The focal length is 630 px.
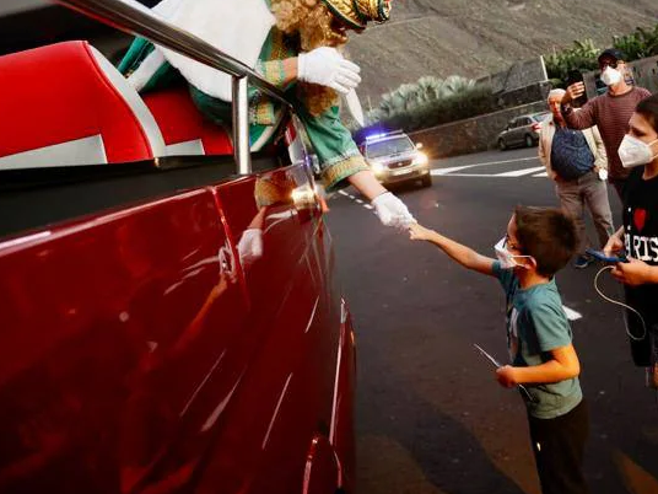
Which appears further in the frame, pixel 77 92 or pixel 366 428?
pixel 366 428

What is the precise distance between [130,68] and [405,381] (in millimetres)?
2760

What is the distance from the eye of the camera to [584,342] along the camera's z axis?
4.14 metres

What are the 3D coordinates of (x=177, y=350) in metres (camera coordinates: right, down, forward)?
(-0.19, 0.13, 0.88)

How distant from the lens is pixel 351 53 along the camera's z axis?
69.0 metres

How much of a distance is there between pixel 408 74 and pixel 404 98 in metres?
34.9

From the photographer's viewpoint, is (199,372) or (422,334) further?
(422,334)

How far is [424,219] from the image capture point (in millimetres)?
9692

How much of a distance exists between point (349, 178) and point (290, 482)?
4.95ft

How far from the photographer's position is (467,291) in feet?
19.5

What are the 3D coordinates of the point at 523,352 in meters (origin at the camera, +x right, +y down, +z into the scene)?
(0.69, 0.37, 2.21)

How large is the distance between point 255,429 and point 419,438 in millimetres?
2703

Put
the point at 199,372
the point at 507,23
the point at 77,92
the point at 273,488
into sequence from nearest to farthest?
the point at 199,372
the point at 273,488
the point at 77,92
the point at 507,23

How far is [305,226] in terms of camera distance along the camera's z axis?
2.24 metres

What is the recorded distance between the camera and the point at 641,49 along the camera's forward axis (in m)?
21.4

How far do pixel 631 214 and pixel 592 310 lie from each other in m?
2.49

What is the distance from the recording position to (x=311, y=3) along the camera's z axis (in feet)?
7.22

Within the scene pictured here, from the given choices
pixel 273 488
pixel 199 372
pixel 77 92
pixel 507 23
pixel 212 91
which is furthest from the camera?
pixel 507 23

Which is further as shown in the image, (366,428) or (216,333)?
(366,428)

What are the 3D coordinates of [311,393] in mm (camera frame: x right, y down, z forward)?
(-37, 353, 1591)

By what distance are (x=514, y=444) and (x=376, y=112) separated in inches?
1267

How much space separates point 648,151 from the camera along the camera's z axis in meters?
2.31

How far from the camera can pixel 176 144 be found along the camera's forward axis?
2525mm
